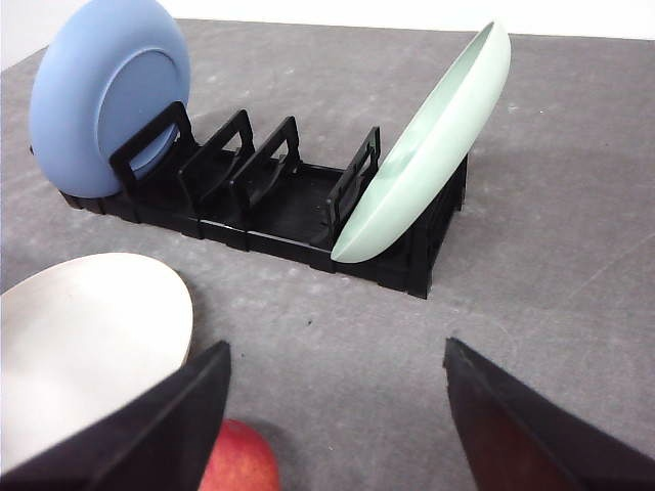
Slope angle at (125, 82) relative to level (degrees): 65
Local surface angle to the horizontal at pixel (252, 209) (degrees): 84
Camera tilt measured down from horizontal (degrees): 46
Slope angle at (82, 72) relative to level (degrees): 81
